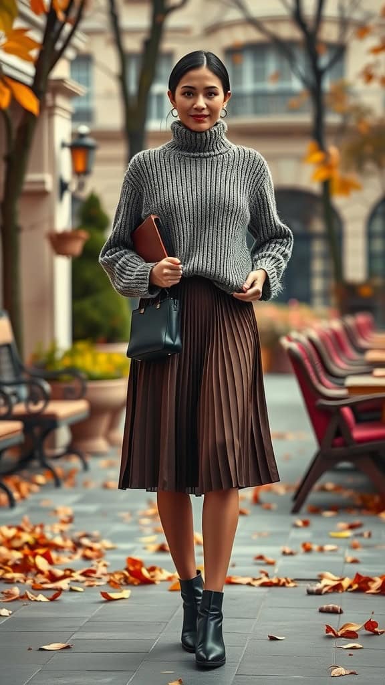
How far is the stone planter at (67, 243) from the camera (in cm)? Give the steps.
Edges: (47, 238), (87, 238)
Actual span ≈ 34.4 cm
Span in pixels = 87 − 47 = 40 px
Focal length ≈ 1940 px
Depth = focal length × actual span / span in pixels = 1940 × 34.4 / 40 = 1668.4 cm
